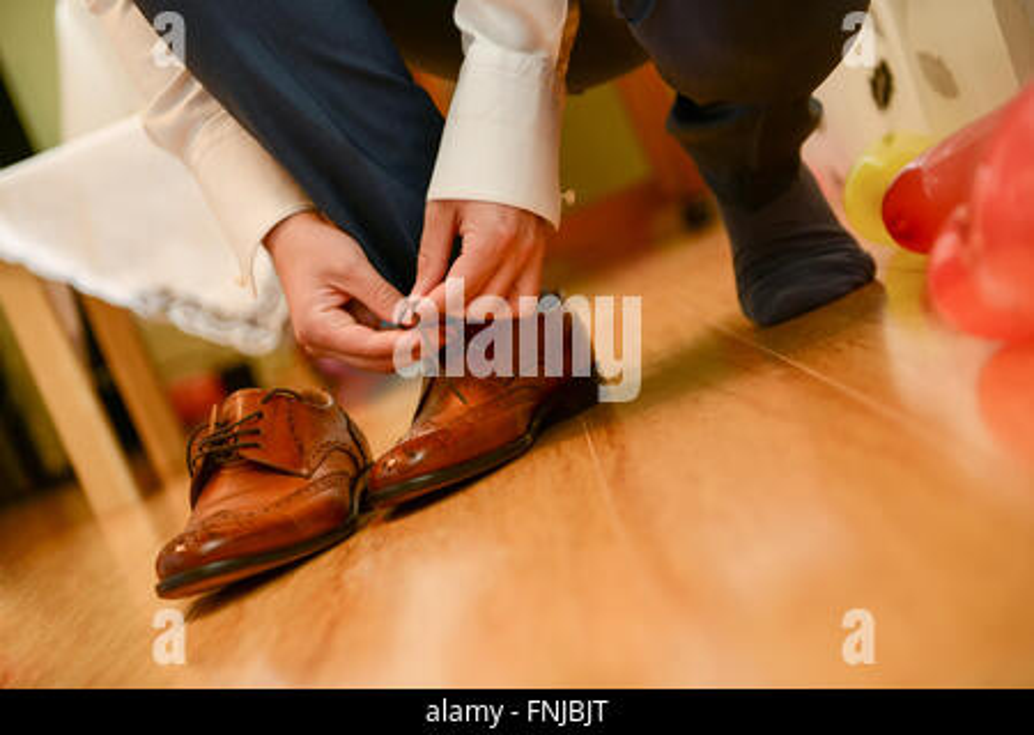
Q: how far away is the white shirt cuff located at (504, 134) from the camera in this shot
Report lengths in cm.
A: 97.9 centimeters.
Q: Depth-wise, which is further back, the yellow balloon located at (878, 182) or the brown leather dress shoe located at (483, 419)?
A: The yellow balloon.
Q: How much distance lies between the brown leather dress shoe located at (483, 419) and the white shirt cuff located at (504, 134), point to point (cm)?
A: 21.6 centimeters.
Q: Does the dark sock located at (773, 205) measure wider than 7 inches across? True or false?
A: False.
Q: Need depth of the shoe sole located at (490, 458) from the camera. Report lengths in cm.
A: 103.9 centimeters.
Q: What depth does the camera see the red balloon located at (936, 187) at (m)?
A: 1.089 meters.
